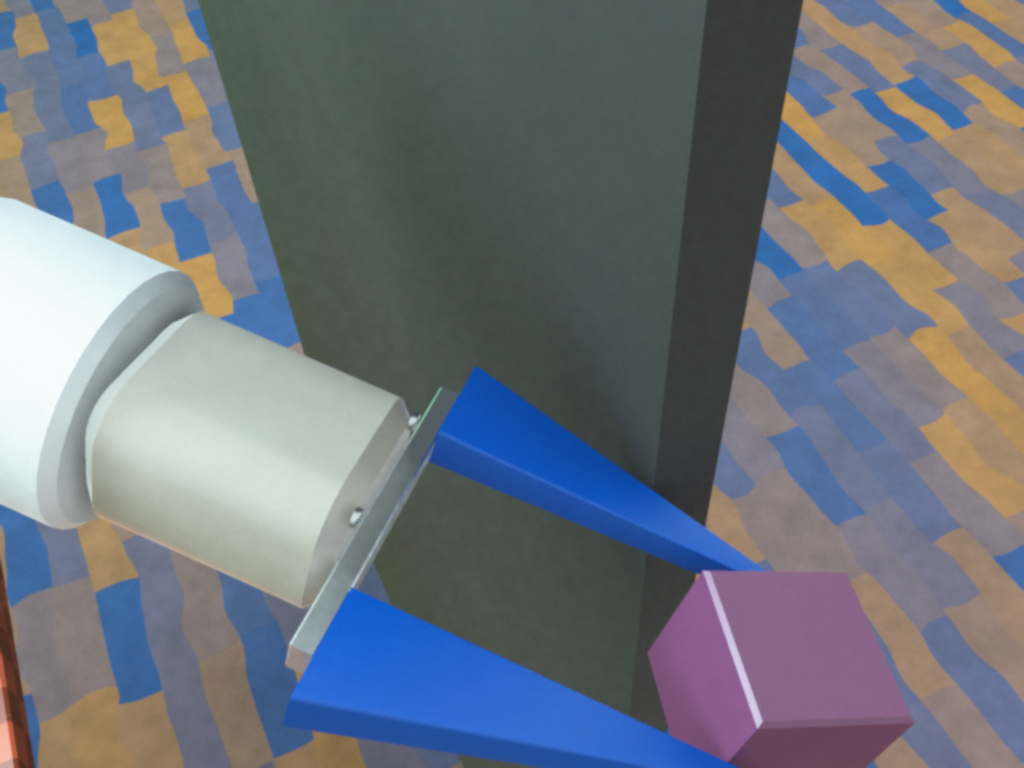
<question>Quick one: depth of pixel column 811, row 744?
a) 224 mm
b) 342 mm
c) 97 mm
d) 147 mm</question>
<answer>a) 224 mm</answer>
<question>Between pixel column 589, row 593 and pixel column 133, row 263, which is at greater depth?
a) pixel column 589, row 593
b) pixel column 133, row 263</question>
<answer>a) pixel column 589, row 593</answer>
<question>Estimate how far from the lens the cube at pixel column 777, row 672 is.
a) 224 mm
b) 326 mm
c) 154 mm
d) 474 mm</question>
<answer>a) 224 mm</answer>
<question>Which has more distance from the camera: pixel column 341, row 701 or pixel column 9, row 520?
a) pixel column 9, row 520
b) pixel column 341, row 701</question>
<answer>a) pixel column 9, row 520</answer>
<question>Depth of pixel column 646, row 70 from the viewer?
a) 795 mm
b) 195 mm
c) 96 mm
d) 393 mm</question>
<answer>b) 195 mm</answer>
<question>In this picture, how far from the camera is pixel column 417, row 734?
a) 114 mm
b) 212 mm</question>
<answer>b) 212 mm</answer>
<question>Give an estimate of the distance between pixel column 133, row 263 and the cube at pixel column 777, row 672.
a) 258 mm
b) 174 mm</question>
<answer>b) 174 mm</answer>
